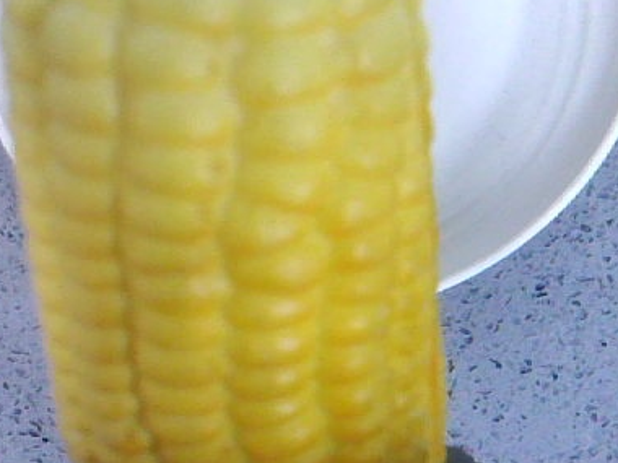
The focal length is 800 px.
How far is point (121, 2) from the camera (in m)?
0.068
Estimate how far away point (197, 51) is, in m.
0.068
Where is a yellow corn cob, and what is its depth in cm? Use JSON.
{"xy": [221, 122], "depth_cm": 7.0}
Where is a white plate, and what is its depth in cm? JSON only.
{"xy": [544, 33], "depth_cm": 24.0}
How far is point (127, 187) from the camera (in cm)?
7.2
